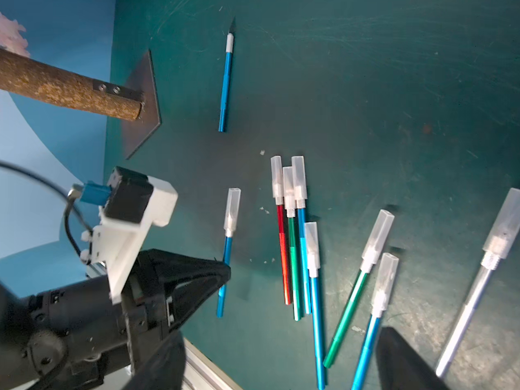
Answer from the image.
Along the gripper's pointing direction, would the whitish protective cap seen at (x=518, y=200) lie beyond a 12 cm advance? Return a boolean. false
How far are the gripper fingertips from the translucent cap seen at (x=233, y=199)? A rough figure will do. about 25 cm
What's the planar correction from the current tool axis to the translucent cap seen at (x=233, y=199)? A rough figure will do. left: 5 cm, down: 7 cm
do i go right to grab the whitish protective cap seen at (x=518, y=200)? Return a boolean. true
